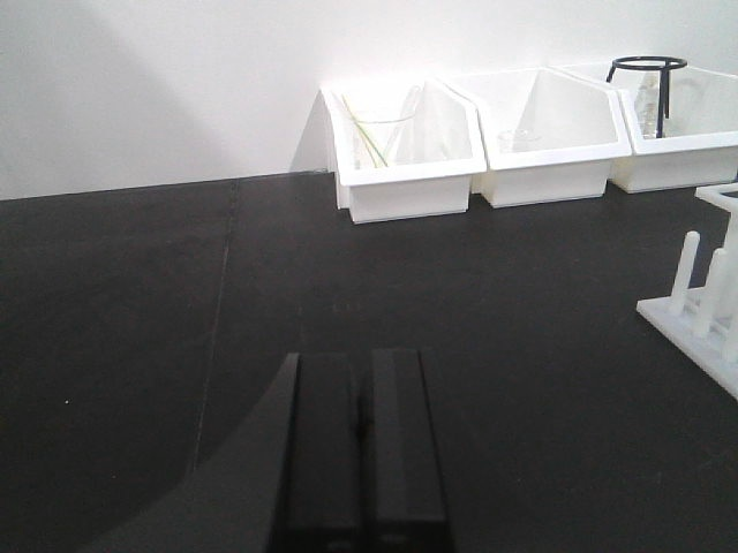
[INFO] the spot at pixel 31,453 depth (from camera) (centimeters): 35
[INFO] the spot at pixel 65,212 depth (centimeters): 71
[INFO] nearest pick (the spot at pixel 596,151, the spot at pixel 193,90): spot at pixel 596,151
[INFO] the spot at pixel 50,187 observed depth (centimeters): 77
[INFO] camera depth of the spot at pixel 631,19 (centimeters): 78
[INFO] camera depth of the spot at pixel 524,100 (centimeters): 79
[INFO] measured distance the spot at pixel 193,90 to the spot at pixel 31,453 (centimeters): 51
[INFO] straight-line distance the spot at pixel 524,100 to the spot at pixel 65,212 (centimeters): 62
